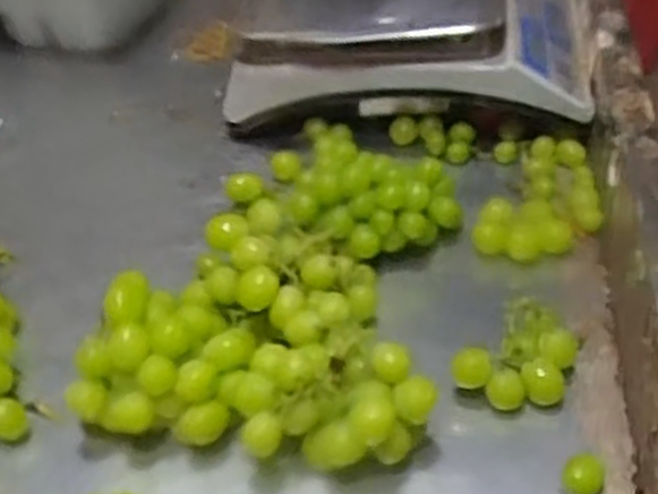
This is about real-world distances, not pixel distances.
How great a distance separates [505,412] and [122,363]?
25.3cm

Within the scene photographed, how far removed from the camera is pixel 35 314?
70.4 cm

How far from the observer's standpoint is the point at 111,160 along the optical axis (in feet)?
2.610

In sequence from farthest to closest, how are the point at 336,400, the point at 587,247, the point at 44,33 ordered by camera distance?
1. the point at 44,33
2. the point at 587,247
3. the point at 336,400

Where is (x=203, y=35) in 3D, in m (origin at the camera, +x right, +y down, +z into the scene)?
(-0.123, -0.206, 0.860)

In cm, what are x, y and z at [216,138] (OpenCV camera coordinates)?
(-10.0, -9.6, 78.5)

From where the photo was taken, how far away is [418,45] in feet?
2.392

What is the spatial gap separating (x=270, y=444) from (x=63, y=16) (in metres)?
0.642

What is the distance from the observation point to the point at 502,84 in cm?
73.9

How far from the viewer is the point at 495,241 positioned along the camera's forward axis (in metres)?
0.685

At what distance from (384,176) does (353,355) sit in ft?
0.570

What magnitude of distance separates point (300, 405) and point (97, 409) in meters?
0.144

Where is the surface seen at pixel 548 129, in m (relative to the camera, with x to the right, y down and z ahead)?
(0.189, -0.101, 0.758)

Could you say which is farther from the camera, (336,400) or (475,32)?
(475,32)

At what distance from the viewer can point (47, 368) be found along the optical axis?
69.7cm

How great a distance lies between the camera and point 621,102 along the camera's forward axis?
2.279 ft

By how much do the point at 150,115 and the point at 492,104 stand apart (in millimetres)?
326

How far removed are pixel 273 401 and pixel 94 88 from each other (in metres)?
0.495

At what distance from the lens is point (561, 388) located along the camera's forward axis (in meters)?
0.580

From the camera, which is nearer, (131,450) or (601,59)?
(131,450)

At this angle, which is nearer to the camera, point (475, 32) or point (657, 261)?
point (657, 261)

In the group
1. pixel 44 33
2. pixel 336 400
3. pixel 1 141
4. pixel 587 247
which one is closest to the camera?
pixel 336 400

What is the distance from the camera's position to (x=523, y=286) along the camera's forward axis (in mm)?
686
